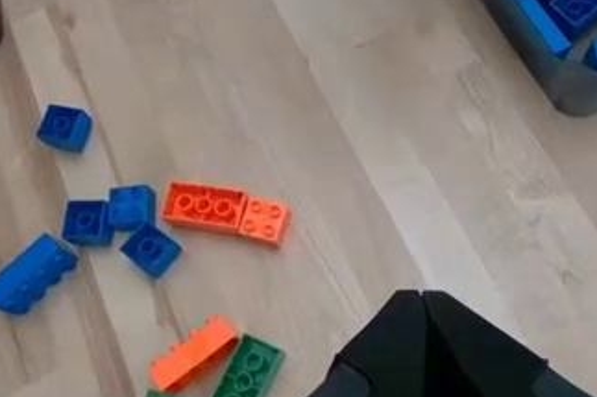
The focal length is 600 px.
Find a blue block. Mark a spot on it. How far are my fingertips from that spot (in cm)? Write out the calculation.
Where the fingertips would meet: at (427, 309), depth ≈ 10.9 cm
Blue block: at (36, 270), depth ≈ 45.4 cm
Forward = object depth − fingertip depth = 45.4 − 10.9 = 34.5 cm
Right of the fingertips ≈ -26.4 cm
Down from the fingertips ≈ 2.9 cm
Total distance = √(forward² + right² + down²) = √(34.5² + (-26.4)² + 2.9²) = 43.5 cm
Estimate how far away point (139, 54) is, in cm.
55.4
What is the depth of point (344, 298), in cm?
46.7
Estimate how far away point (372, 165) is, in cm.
50.4
